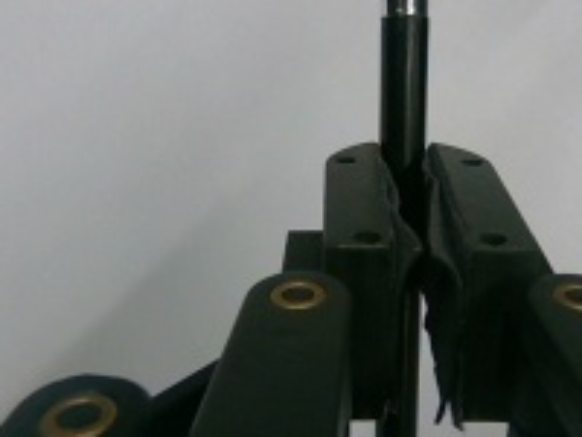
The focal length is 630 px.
Compared with the spot at pixel (39, 272), the spot at pixel (557, 167) is farther from the lens by 2.6 centimetres.
From the lens, the spot at pixel (91, 83) is about 19.2 centimetres away.
Looking through the camera, the spot at pixel (504, 27) is about 21.5 centimetres away.
The spot at pixel (350, 173) has a depth from the camera of 10.5 centimetres.
